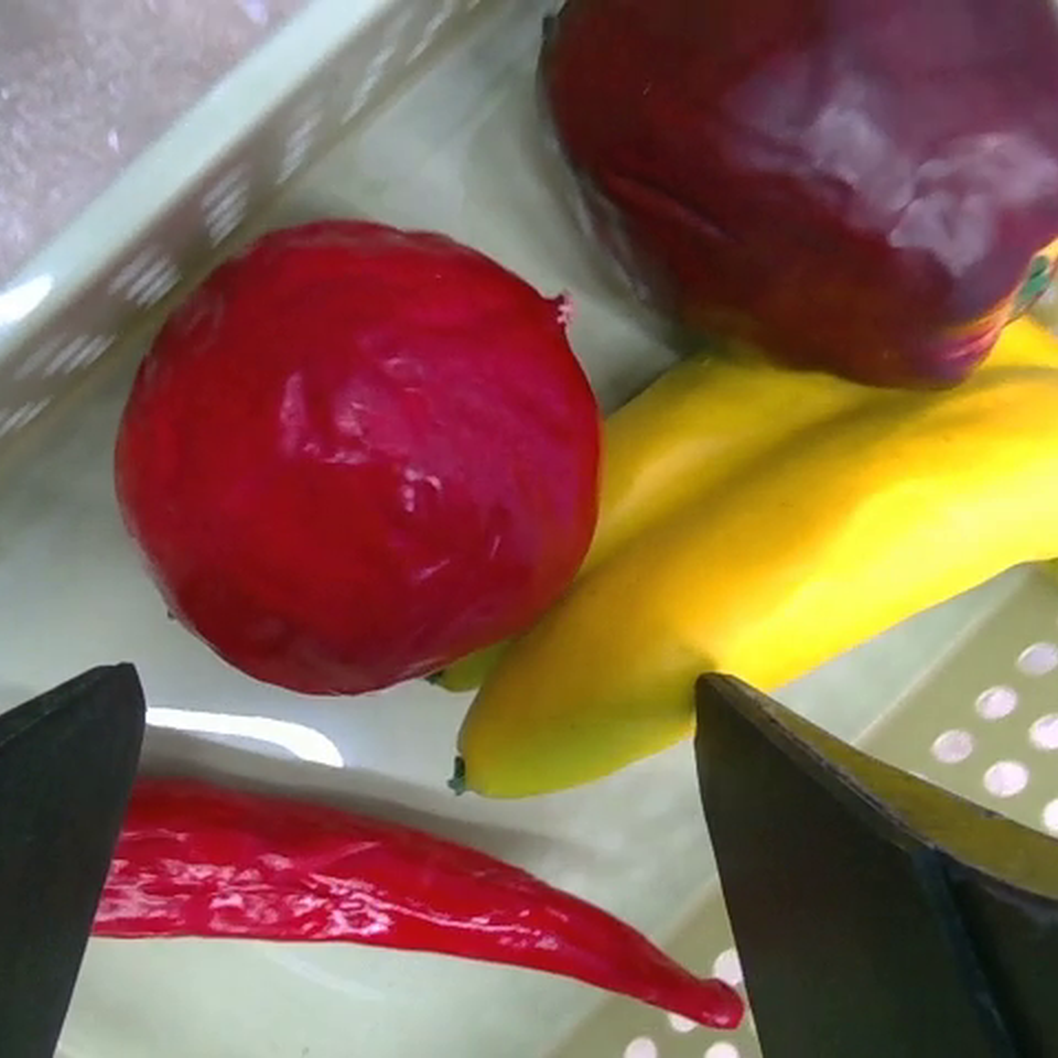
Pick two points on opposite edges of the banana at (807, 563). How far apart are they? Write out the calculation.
Real size: about 3.4 cm
Edge pixels: (766, 460), (843, 650)
Size in pixels = sqrt((843 - 766)^2 + (650 - 460)^2) = 205 px
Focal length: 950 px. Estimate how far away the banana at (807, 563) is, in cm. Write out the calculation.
Distance from the camera = focal length * real size / size in pixels = 950 * 3.4 / 205 = 15.8 cm
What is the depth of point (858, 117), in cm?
13.0
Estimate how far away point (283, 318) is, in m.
0.125
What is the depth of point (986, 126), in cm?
13.1
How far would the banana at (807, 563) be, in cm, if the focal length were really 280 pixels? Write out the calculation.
Distance from the camera = focal length * real size / size in pixels = 280 * 3.4 / 205 = 4.6 cm
